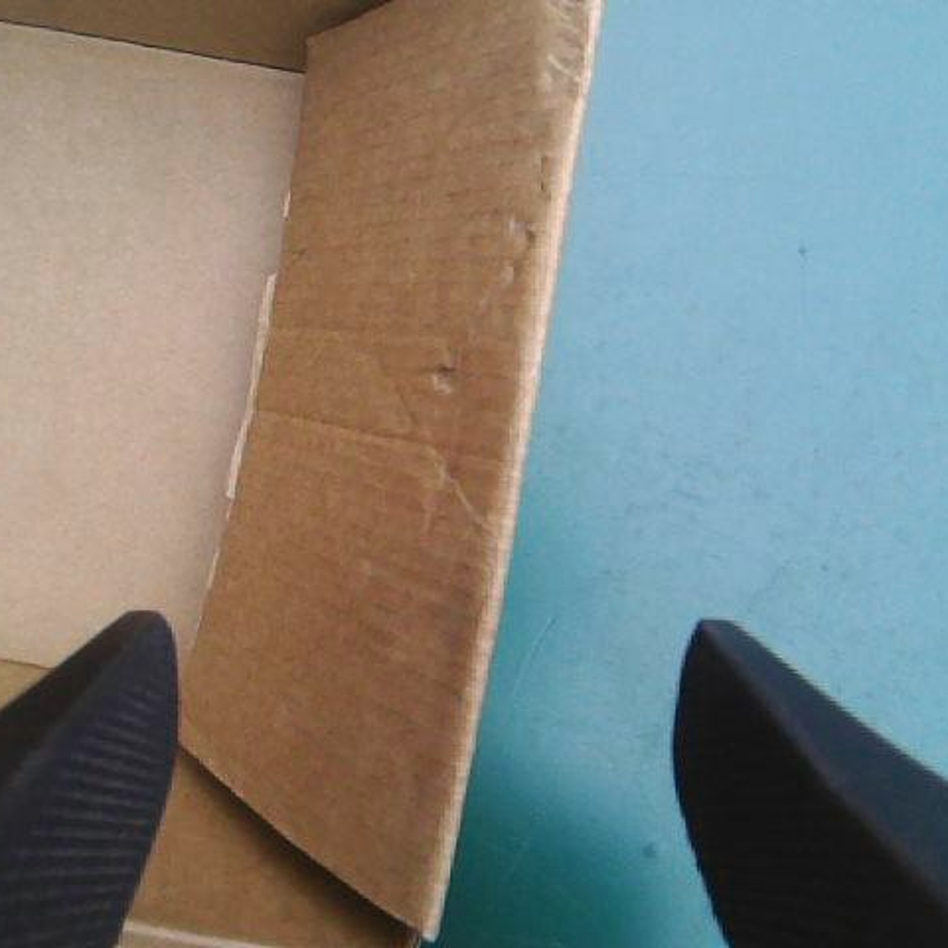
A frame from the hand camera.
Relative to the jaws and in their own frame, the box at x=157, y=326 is 75 mm left, 2 mm up and 166 mm forward.
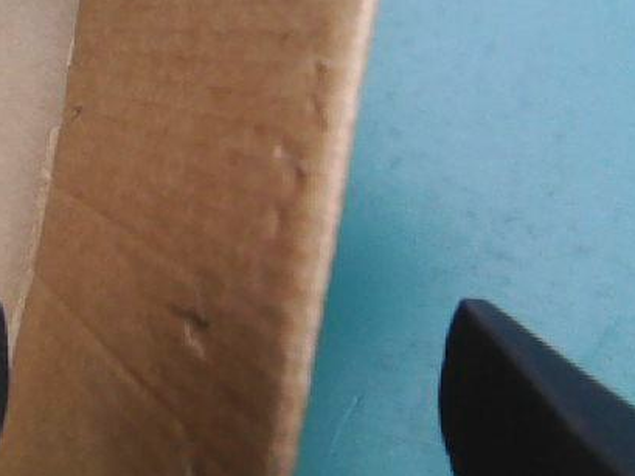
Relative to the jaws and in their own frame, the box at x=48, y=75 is 46 mm left, 20 mm up and 94 mm forward.
